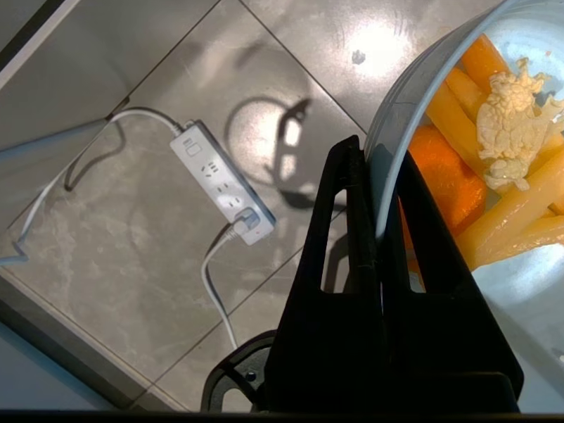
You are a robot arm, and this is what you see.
What width must the gripper clear to close on the white power strip at 221,181?
=> Approx. 6.1 centimeters
How long is the white power strip at 221,181?
=> Approx. 20.9 centimeters
